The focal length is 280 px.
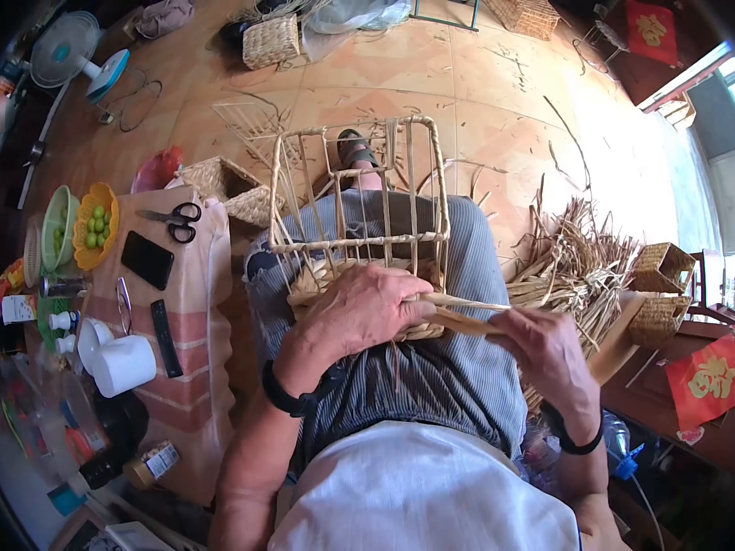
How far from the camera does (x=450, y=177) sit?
0.874 metres

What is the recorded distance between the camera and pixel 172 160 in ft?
2.133

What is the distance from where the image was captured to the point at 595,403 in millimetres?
219

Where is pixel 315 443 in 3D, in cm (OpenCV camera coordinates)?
(-7.9, 25.7, 37.2)

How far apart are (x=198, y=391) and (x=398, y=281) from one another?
1.597 ft

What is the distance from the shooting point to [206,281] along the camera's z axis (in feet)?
1.684

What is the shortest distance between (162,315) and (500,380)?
0.597m

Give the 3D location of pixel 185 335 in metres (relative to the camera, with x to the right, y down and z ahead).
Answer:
(-0.341, 0.110, 0.441)

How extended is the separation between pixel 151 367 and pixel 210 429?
203 millimetres

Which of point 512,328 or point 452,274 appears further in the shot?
point 452,274

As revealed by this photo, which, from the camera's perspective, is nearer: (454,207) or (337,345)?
(337,345)

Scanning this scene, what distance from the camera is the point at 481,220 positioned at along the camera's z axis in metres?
0.419

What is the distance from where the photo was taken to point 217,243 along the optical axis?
21.20 inches

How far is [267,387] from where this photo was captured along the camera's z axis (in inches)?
10.75

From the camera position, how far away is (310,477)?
1.026 feet

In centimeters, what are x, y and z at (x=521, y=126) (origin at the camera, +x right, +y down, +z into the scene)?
(59.5, -58.0, 85.9)

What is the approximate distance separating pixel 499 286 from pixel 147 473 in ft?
2.433

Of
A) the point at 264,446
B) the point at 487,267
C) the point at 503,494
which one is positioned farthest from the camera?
the point at 487,267

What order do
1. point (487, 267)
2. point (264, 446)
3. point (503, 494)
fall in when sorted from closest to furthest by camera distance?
point (503, 494) → point (264, 446) → point (487, 267)

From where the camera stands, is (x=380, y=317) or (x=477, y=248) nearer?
(x=380, y=317)

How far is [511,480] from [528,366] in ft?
0.435

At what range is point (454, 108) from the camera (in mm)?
871

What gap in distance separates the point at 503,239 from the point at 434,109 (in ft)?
1.712
